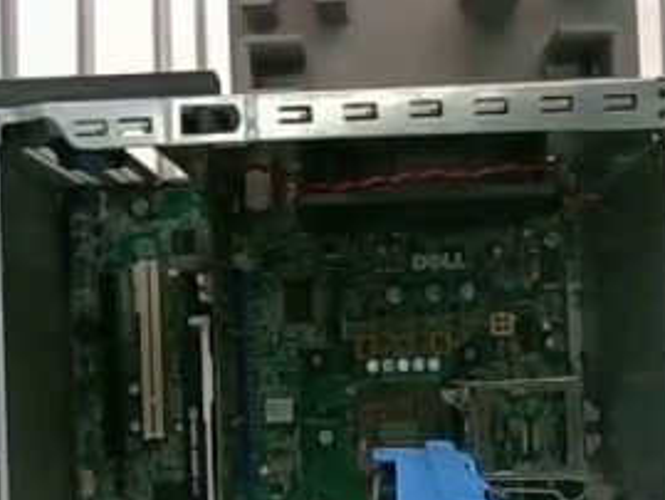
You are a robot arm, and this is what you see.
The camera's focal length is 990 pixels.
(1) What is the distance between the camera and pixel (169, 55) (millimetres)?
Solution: 519mm
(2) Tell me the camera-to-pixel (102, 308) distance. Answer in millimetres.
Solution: 481mm
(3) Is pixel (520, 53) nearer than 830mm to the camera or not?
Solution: yes
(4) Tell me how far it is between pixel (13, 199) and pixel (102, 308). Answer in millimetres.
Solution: 124mm
